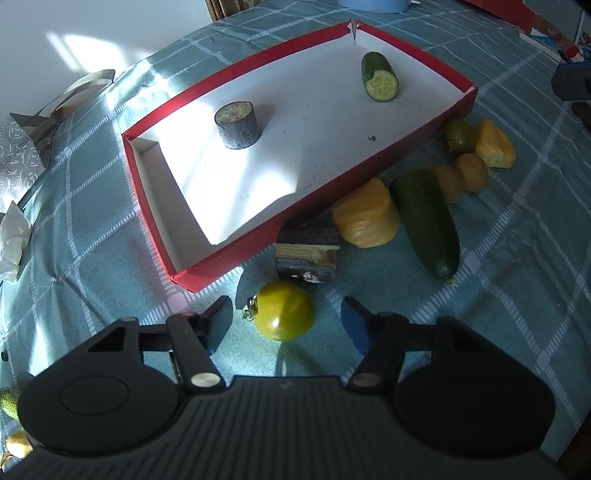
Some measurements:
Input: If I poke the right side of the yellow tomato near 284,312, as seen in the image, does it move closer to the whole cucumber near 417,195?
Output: no
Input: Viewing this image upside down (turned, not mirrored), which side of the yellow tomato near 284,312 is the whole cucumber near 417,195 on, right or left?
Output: left
